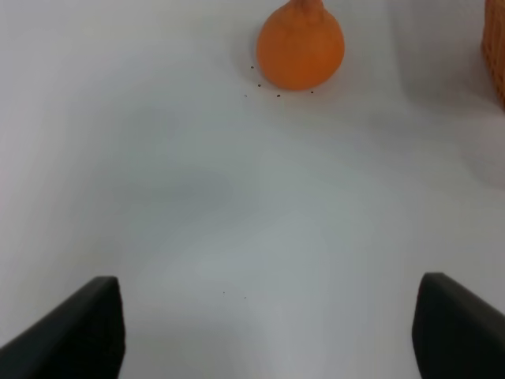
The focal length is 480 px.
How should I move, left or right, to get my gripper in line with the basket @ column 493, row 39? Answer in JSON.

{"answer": "right"}

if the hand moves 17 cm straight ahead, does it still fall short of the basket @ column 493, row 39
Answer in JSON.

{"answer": true}

